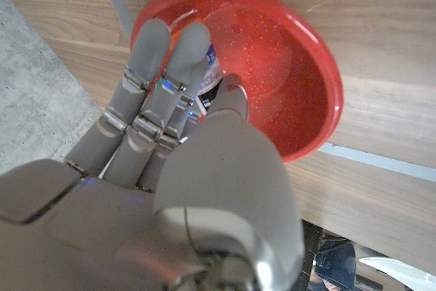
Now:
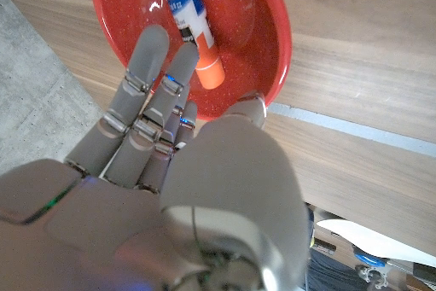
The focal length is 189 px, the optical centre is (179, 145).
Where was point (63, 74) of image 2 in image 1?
[91, 108]
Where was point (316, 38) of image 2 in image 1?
[369, 81]
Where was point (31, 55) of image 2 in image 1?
[63, 93]
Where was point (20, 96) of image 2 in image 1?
[53, 130]
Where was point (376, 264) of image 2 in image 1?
out of view
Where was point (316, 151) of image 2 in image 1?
[363, 189]
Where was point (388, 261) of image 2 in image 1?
out of view
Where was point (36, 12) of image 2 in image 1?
[71, 56]
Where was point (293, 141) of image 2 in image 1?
[334, 177]
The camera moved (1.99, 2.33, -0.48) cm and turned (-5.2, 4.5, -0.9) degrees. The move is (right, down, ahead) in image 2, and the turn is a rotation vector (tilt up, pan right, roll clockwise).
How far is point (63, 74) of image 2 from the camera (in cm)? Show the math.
In image 1: (91, 108)
Lens distortion: small, but non-square pixels can throw off triangulation
Depth ≈ 43.8 cm
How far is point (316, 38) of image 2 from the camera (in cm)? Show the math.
In image 1: (369, 81)
Lens distortion: small, but non-square pixels can throw off triangulation
Depth ≈ 14.8 cm
